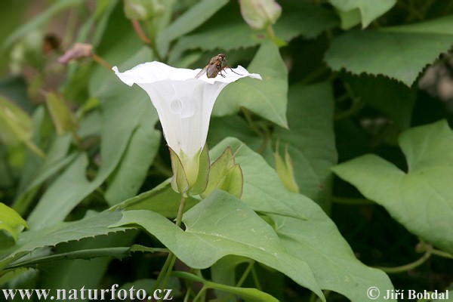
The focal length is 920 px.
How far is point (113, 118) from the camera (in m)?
0.551
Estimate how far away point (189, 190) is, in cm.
39.1
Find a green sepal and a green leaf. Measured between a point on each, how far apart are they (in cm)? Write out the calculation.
Green sepal: at (201, 172), depth ≈ 39.0 cm
Green leaf: at (223, 236), depth ≈ 37.5 cm
Gap in the image plane ≈ 2.7 cm
Depth gap = 39.0 - 37.5 = 1.5 cm
Distance = sqrt(gap in the image plane^2 + depth gap^2) = sqrt(2.7^2 + 1.5^2) = 3.1 cm
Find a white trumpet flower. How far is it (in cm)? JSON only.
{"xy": [183, 105], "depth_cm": 38.0}
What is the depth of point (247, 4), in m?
0.486
